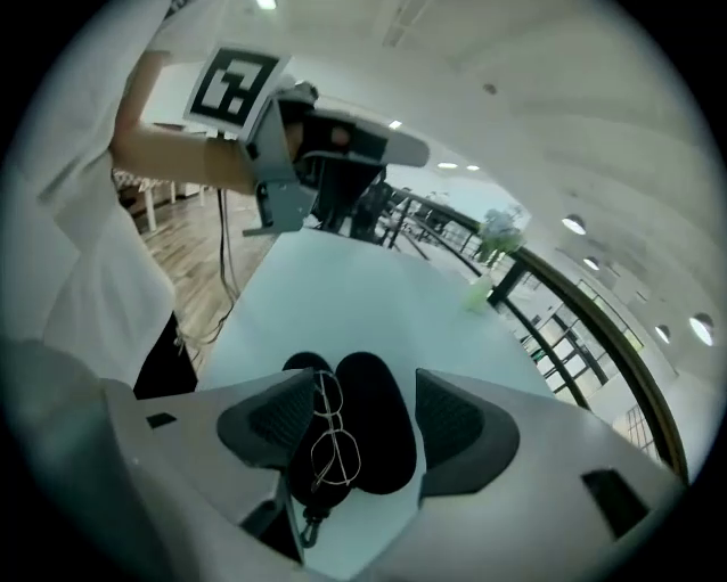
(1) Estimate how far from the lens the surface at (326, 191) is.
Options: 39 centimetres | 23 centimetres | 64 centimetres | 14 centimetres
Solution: 14 centimetres
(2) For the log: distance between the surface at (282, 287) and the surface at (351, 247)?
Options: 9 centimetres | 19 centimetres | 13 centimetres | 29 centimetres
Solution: 29 centimetres
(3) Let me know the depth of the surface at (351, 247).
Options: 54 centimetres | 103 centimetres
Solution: 54 centimetres
